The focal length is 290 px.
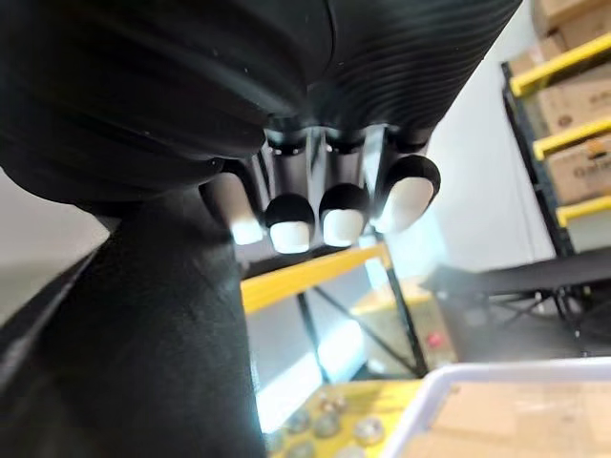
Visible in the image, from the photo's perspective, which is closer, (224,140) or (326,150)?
(224,140)

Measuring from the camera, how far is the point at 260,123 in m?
0.066

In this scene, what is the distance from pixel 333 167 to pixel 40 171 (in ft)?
0.274

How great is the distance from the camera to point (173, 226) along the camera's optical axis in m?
0.103

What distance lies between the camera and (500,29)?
6.1 cm

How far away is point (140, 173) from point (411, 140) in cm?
7.6

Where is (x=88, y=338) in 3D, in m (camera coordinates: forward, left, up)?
(0.074, 0.054, -0.025)

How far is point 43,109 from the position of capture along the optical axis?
4.6cm

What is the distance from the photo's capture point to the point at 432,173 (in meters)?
0.096

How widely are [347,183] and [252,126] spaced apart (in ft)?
0.181

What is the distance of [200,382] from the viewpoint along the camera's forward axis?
87 millimetres

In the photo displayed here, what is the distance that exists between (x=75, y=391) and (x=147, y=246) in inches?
1.69

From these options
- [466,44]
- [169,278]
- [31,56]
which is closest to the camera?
[31,56]

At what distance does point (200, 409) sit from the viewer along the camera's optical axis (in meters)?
0.084

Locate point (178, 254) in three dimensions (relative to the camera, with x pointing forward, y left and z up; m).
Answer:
(0.100, 0.042, -0.005)

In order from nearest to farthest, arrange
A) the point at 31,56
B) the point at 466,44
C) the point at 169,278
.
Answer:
the point at 31,56, the point at 466,44, the point at 169,278

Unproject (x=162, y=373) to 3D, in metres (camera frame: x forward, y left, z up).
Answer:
(0.081, 0.038, -0.038)

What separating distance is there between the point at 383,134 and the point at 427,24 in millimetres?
39

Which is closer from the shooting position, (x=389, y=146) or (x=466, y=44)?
(x=466, y=44)

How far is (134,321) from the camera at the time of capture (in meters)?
0.083

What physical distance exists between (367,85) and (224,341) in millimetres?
88

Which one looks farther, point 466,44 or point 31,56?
point 466,44

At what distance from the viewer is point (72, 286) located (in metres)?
0.077
